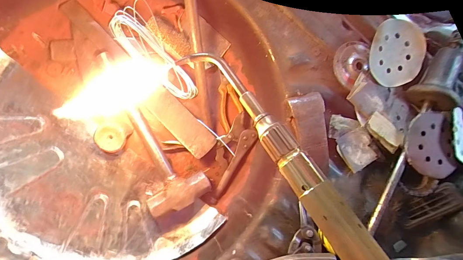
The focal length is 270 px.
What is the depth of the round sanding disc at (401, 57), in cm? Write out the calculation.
Endpoints: (396, 18), (396, 86)
Actual span: about 12.7 cm
Span in pixels = 86 - 18 = 68 px
Distance = focal length * actual span / span in pixels = 270 * 12.7 / 68 = 50.4 cm
